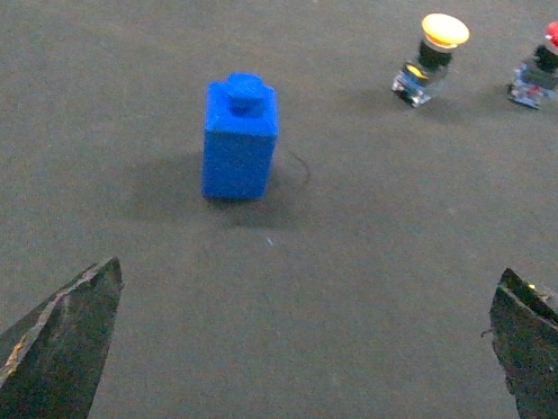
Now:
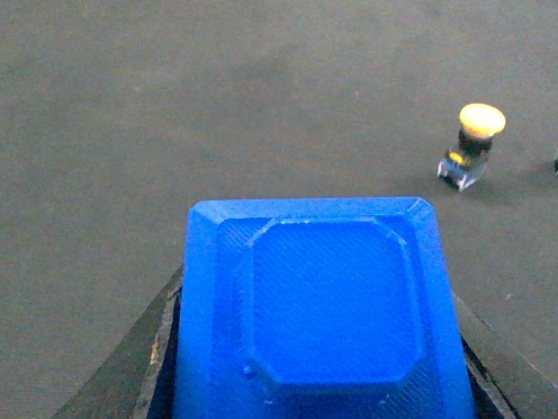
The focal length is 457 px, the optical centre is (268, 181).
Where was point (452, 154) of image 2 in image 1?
[410, 67]
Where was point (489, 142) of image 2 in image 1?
[450, 55]
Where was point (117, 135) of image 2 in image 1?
[42, 23]
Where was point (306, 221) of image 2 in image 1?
moved
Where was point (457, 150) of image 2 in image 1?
[415, 64]
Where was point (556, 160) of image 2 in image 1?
[510, 83]
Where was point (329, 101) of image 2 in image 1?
[285, 6]
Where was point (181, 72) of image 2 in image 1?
out of view
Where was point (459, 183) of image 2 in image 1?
[414, 99]
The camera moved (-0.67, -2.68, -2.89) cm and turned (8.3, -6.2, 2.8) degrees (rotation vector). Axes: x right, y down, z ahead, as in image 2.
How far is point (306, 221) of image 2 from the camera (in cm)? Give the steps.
Match in image 1: it moved, so can't triangulate
Depth by eye ≈ 7.1 cm
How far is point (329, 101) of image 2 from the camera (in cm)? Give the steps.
Match in image 1: (285, 6)
Lens distortion: small
With the camera's turn undone = (285, 6) rotated by (-8.3, 6.2, -2.8) degrees = (326, 75)
Disparity in y = 75 − 101 = -26 px
Pixels from centre = 75 − 181 = -106 px
Depth = (focal length × move down − pixels from centre × move ahead) ÷ disparity = (457 × (-2.68) − (-106) × (-2.89)) ÷ (-26) = (-1224.76 − 306.34) ÷ (-26) = -1531.1 ÷ (-26) = 58.9 cm
